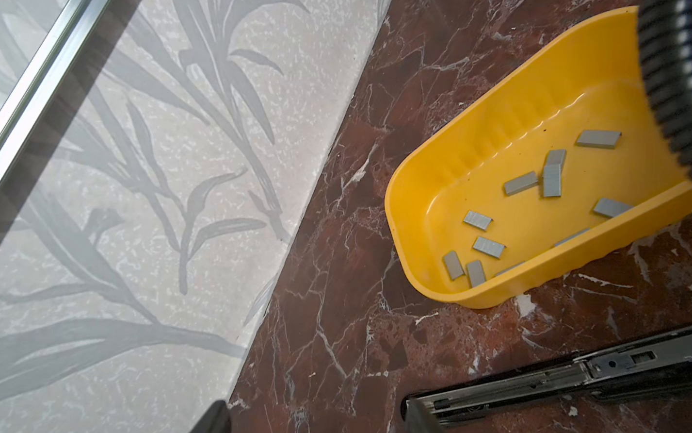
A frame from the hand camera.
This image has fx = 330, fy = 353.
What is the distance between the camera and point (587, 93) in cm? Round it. Looks like 33cm.
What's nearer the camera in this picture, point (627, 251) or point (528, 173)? Point (627, 251), by the look of it.
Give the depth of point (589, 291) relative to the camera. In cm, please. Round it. Depth: 27cm.
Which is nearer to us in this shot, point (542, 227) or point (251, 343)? That's point (542, 227).
